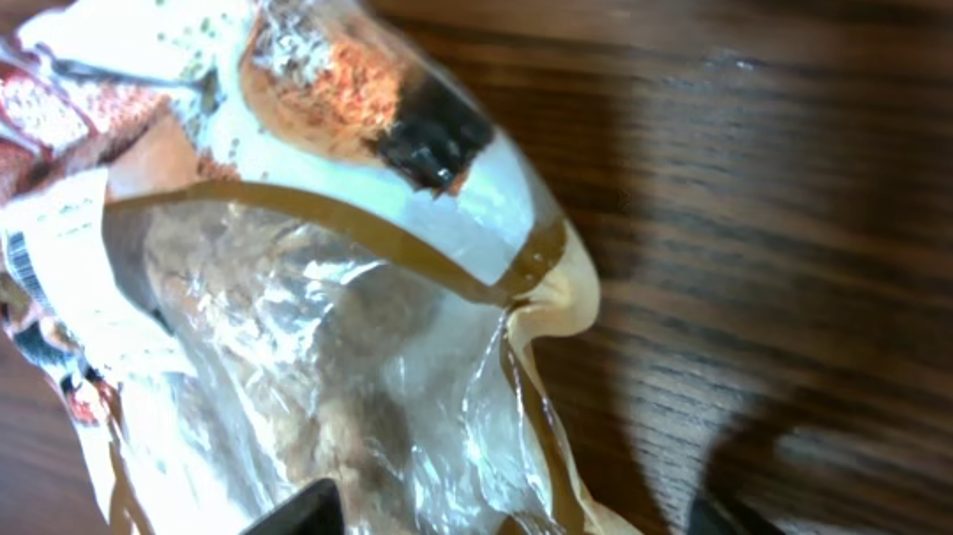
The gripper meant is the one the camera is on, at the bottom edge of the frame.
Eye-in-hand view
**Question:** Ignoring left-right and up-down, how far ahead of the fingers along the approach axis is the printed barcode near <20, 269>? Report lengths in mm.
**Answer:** To be level with the printed barcode near <20, 269>, the gripper must still advance 39 mm.

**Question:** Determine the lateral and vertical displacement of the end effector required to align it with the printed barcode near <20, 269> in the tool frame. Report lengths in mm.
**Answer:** To center the printed barcode near <20, 269> on the tool axis, the gripper moves 104 mm to the left and 28 mm up.

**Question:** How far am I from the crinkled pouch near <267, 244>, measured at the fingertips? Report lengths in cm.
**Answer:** The crinkled pouch near <267, 244> sits 6.1 cm from the gripper's fingertips.

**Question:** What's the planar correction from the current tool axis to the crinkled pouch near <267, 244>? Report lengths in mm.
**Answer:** The alignment correction needed for the crinkled pouch near <267, 244> in the tool frame is 42 mm to the left and 40 mm up.

